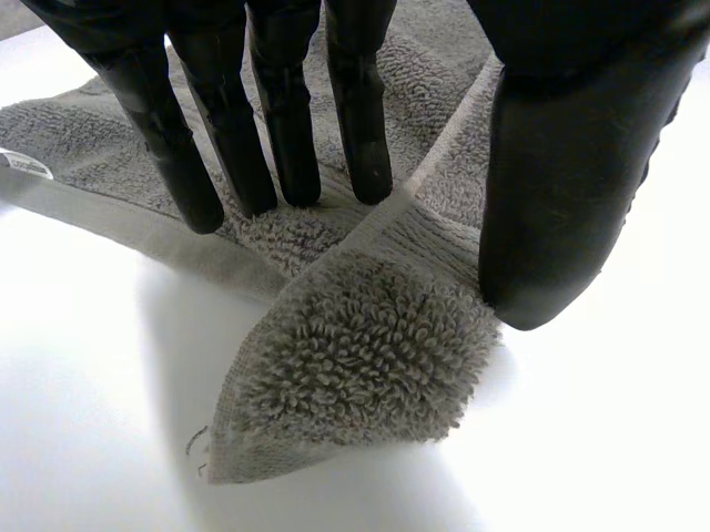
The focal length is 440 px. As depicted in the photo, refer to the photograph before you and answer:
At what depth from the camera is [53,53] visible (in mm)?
490

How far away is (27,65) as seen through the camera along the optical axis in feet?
1.555

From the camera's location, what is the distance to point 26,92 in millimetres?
428

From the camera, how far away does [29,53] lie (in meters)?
0.499
